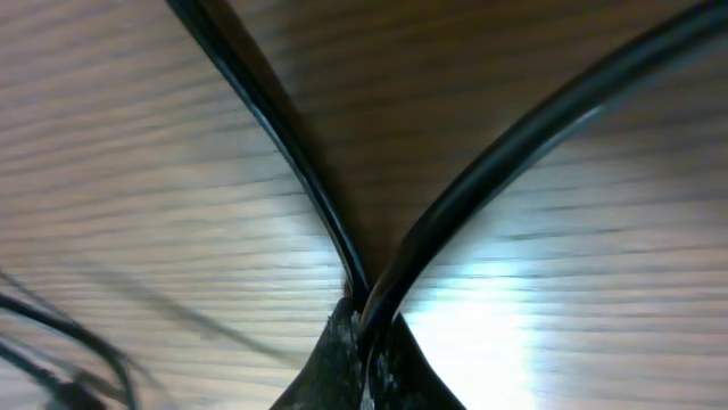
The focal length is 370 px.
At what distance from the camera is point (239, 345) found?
11.8 centimetres

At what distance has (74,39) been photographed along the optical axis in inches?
2.77

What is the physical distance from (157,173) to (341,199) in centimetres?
4.4

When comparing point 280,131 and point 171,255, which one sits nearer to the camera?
point 280,131

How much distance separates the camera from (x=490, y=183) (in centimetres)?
6.9

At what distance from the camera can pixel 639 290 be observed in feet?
0.251

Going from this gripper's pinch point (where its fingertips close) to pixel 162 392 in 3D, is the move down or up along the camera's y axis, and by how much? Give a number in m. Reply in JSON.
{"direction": "down", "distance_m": 0.043}

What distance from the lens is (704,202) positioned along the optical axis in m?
0.064

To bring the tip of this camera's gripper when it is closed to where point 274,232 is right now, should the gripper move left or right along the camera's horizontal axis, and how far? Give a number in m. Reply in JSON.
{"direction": "left", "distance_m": 0.020}

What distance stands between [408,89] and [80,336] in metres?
0.152

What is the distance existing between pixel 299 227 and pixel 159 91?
4.0 centimetres

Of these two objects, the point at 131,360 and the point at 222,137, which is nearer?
the point at 222,137

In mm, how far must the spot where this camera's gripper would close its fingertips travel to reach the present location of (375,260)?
24

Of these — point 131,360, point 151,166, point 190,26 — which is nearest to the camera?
point 190,26

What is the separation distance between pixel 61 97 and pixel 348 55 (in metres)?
0.064

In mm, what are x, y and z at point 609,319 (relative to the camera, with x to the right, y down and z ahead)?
(56, 26, 82)

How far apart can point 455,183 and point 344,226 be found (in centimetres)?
2.6

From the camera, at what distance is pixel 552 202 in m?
0.069

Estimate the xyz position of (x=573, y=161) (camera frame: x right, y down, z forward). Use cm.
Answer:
(3.7, -0.7, 6.4)

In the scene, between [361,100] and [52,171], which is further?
[52,171]

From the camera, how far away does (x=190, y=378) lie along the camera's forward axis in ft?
0.453

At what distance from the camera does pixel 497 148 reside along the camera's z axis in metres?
0.065

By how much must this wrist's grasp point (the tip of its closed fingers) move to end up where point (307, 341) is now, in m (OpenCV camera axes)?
(-0.016, 0.006, 0.015)

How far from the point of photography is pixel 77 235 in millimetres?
104

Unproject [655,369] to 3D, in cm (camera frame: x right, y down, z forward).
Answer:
(7.1, 4.0, 8.8)

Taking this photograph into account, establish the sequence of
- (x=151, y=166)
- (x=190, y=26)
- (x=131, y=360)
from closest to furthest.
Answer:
1. (x=190, y=26)
2. (x=151, y=166)
3. (x=131, y=360)

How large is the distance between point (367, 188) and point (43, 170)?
8.3cm
